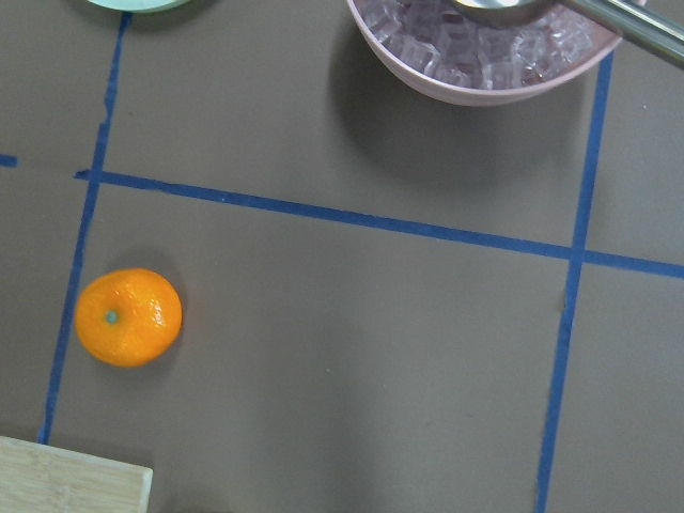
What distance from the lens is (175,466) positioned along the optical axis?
15.88 inches

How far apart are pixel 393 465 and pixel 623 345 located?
203mm

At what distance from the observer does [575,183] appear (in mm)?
393

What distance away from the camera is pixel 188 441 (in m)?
0.404

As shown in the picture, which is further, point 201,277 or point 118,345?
point 201,277

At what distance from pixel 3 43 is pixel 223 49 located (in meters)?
0.197

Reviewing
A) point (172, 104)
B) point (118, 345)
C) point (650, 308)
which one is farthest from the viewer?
point (172, 104)

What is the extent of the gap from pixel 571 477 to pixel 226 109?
40.4cm

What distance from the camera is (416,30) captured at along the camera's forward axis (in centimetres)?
35.5

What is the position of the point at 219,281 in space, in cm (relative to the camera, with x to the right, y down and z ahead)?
(-10.2, 2.2, 40.8)

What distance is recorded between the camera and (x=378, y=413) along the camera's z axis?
39.5 centimetres

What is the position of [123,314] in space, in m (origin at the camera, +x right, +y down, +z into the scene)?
(-0.159, 0.043, 0.357)

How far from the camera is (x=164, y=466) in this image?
40.4 centimetres

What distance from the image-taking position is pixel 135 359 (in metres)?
0.363

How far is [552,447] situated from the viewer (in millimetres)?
385

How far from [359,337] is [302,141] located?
16.7cm

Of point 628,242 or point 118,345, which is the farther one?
point 628,242

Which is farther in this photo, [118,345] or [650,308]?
[650,308]

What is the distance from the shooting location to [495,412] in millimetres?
389

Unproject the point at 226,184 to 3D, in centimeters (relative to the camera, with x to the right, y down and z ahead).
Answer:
(-9.8, -5.9, 41.1)

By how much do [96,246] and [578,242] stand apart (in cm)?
39.4

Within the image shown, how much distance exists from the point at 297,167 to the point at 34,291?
246 mm

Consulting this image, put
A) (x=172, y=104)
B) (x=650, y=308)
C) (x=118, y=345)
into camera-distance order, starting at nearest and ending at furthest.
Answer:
1. (x=118, y=345)
2. (x=650, y=308)
3. (x=172, y=104)
